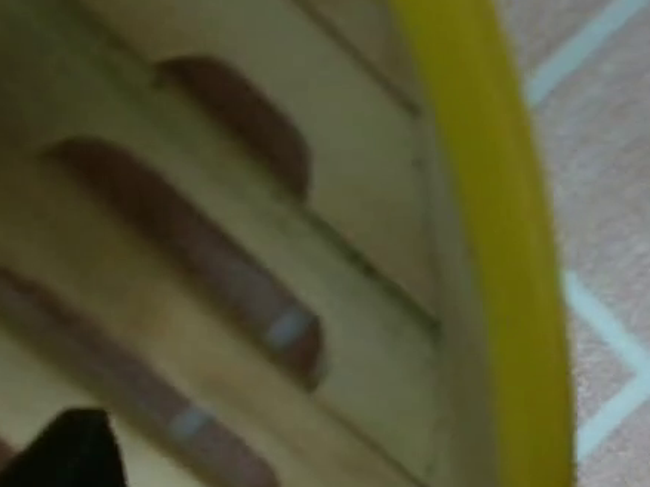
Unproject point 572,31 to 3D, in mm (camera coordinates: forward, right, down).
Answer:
(147, 28, -24)

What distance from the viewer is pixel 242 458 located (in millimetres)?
135

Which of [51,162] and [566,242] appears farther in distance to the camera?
[566,242]

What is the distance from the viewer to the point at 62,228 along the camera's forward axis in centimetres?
12.5

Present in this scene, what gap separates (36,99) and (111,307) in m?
0.02

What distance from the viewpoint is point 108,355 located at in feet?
0.43

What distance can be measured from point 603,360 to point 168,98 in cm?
6.7

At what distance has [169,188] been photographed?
126 millimetres

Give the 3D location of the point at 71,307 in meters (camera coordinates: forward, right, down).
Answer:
(0.128, -0.024, 0.006)

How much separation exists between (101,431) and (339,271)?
2.9cm

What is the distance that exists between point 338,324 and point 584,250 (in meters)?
0.04

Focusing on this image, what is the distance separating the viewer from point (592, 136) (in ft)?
0.50

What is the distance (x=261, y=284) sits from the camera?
0.13 m

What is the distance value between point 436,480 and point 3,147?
54 mm

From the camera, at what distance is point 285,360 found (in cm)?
13.2

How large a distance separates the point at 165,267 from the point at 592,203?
54mm

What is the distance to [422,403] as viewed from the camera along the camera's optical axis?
0.440ft

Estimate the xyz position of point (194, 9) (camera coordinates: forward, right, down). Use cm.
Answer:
(12.0, -1.2, -2.1)

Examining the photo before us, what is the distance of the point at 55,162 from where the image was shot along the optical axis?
4.86 inches

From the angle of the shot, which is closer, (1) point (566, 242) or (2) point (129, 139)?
(2) point (129, 139)
